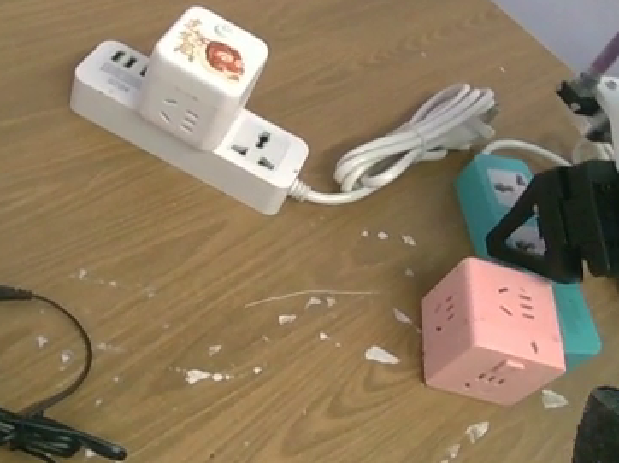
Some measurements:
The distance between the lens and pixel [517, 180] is fifty-one centimetres.
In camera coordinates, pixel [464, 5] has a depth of sixty-nine centimetres.
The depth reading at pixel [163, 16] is fifty-two centimetres.
